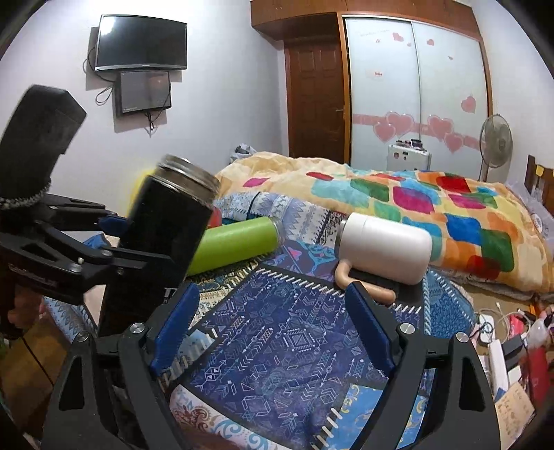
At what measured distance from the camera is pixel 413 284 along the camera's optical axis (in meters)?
0.247

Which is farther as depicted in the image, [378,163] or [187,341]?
[378,163]

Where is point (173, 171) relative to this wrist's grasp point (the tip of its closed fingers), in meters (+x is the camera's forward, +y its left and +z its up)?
(0.004, 0.068, 0.077)

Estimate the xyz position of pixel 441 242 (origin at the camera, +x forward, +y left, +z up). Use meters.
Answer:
(0.465, -0.485, -0.035)

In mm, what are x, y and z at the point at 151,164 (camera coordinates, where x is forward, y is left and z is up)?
(1245, 809, 440)

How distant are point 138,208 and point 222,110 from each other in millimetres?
1950

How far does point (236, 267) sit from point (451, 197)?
857 mm

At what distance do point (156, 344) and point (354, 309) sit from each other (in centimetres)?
9.1

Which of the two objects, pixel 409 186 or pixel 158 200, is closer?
pixel 158 200

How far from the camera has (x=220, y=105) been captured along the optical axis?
5.483ft

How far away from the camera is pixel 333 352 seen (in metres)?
0.192

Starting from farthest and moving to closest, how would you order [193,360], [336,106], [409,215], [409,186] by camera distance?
[336,106] → [409,186] → [409,215] → [193,360]

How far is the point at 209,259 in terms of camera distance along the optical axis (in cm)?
30.5

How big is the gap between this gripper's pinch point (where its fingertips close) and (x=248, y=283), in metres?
0.181

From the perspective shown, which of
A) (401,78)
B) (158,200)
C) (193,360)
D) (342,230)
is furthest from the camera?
(401,78)

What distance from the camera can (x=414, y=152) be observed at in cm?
131.1

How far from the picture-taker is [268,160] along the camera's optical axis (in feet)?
3.054

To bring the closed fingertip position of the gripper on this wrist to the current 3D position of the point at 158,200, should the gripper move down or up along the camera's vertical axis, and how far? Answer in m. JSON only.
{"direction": "up", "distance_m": 0.056}

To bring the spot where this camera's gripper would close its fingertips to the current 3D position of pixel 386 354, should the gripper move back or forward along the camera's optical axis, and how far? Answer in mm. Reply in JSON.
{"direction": "back", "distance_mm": 69}

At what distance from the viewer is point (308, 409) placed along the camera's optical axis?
0.136 m

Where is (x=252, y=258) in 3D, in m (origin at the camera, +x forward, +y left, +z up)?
(0.360, 0.030, -0.048)

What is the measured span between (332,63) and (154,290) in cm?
296.0

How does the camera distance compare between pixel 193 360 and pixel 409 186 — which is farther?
pixel 409 186

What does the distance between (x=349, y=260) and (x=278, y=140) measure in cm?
277.1

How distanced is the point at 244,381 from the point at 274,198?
1.706 feet

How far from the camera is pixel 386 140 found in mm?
1702

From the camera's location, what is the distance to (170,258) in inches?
5.10
